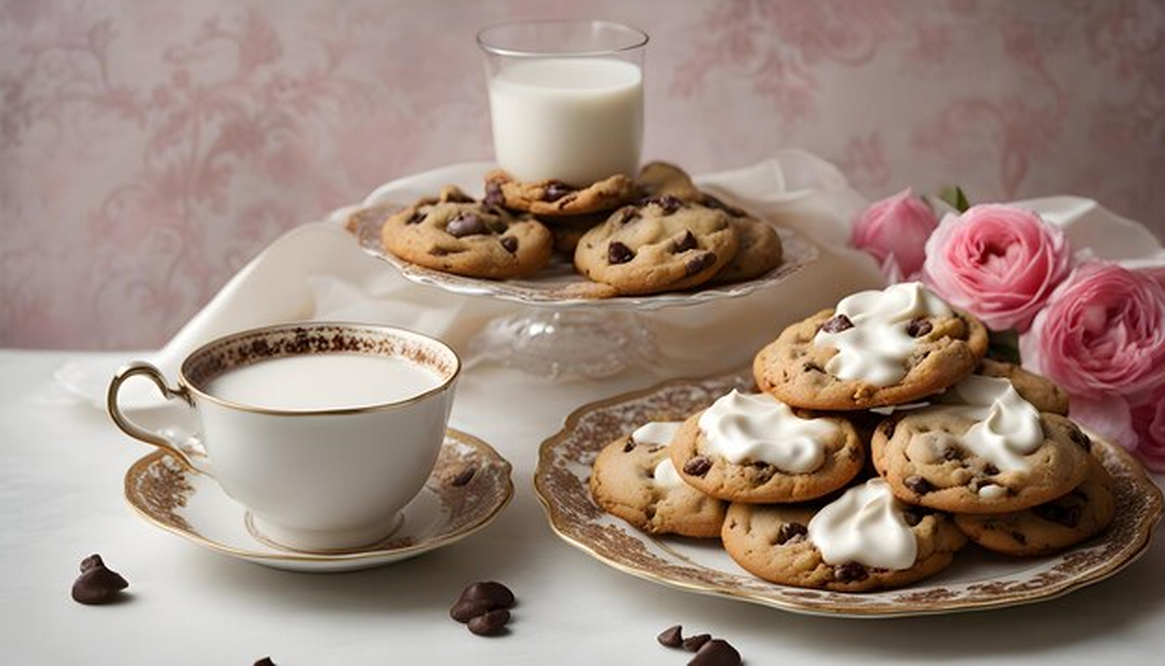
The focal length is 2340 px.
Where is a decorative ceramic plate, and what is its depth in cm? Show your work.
Location: (575, 283)
Edges: (334, 216), (806, 265)
Size in pixels = √((806 − 334)² + (265 − 216)²) = 475 px
Actual size ≈ 20.4 cm
Depth = focal length × actual size ÷ size in pixels = 2340 × 20.4 ÷ 475 = 100.5 cm
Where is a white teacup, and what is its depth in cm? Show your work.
Location: (313, 426)
Edges: (112, 415), (443, 430)
Size in pixels = √((443 − 112)² + (430 − 415)²) = 331 px
Actual size ≈ 12.5 cm
Depth = focal length × actual size ÷ size in pixels = 2340 × 12.5 ÷ 331 = 88.4 cm
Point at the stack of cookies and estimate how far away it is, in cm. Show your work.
Location: (866, 454)
Edges: (594, 473), (1085, 439)
Size in pixels = √((1085 − 594)² + (473 − 439)²) = 492 px
Actual size ≈ 18.4 cm
Depth = focal length × actual size ÷ size in pixels = 2340 × 18.4 ÷ 492 = 87.5 cm
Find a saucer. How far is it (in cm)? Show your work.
Location: (412, 538)
Edges: (140, 512), (508, 501)
Size in pixels = √((508 − 140)² + (512 − 501)²) = 368 px
Actual size ≈ 14.5 cm
Depth = focal length × actual size ÷ size in pixels = 2340 × 14.5 ÷ 368 = 92.2 cm
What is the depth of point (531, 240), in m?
1.019
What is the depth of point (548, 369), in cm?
112.6
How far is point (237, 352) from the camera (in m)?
0.920
